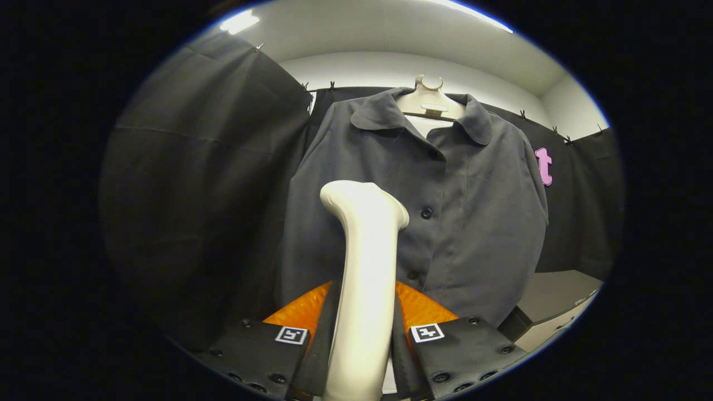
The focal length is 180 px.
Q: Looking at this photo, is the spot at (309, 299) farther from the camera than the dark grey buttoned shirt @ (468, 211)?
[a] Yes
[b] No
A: b
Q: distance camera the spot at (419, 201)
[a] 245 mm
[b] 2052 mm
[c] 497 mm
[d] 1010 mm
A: a
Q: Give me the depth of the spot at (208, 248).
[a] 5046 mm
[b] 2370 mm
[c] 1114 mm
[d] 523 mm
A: d
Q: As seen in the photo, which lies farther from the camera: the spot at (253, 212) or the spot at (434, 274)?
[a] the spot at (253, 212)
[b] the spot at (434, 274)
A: a
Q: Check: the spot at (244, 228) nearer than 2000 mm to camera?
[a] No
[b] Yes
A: b
